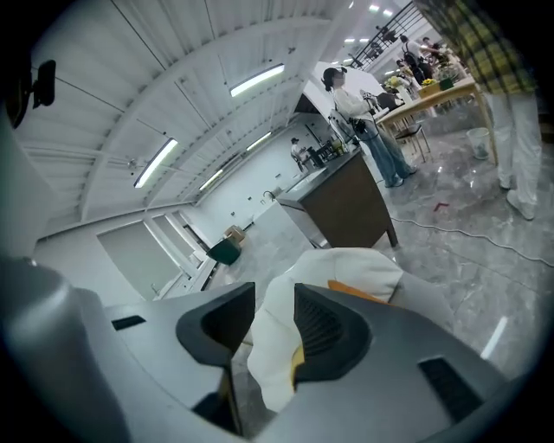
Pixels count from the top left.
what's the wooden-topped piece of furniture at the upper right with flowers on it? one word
Table
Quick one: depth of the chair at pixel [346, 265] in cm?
43
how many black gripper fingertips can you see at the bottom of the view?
Two fingertips
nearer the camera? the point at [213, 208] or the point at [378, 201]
point at [378, 201]
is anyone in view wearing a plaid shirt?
Yes, the person at the top right is wearing one.
